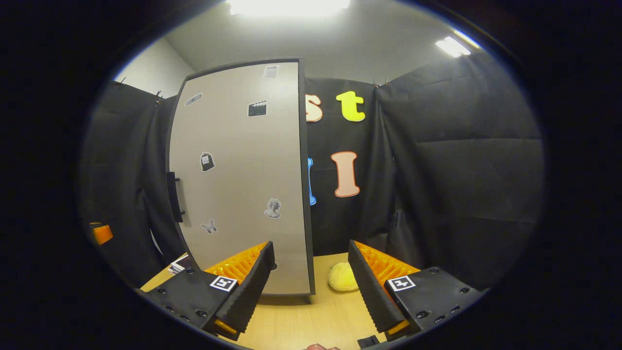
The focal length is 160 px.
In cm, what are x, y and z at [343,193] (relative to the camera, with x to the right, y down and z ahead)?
(19.9, 10.1, 93.5)

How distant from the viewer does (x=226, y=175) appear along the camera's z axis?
313mm

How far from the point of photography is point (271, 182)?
0.331m

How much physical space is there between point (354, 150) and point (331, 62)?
89.6cm

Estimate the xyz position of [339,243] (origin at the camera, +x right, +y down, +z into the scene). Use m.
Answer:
(0.192, 0.498, 0.950)

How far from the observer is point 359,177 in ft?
3.102

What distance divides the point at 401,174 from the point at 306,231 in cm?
70.0

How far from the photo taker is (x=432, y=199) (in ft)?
1.825

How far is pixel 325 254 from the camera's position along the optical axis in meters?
0.926

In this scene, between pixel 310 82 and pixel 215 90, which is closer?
pixel 215 90

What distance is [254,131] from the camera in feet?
1.027

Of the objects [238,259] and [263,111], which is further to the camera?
[263,111]

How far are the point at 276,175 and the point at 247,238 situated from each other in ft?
0.648

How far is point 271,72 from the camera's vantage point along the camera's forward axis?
0.302 m

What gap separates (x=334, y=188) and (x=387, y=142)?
18.87 inches

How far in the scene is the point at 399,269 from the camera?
0.266 ft

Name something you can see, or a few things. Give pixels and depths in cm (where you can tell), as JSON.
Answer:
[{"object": "pale wooden table", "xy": [311, 325]}, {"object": "narrow black bar handle", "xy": [174, 197]}, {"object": "flat light-grey door", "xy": [243, 180], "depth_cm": 32.0}]
